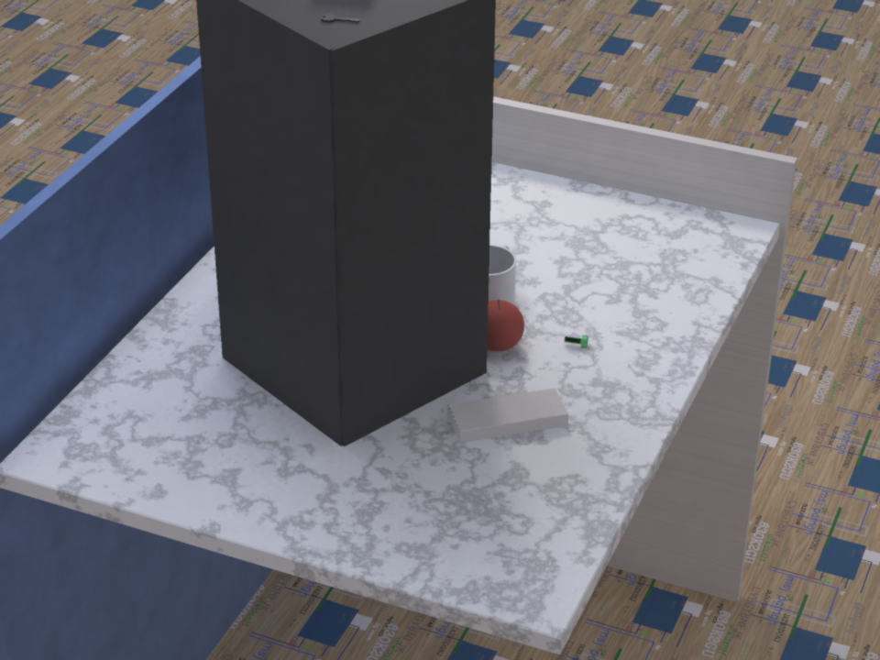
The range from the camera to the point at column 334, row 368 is 8.5 ft.
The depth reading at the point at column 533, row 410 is 8.8 ft.
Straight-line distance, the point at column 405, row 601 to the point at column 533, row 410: 1.3 ft.
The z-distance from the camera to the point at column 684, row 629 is 11.7 ft.
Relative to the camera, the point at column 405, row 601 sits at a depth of 7.9 ft.
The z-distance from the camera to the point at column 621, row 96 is 17.5 ft.
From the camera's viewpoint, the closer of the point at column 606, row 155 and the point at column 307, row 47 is the point at column 307, row 47.
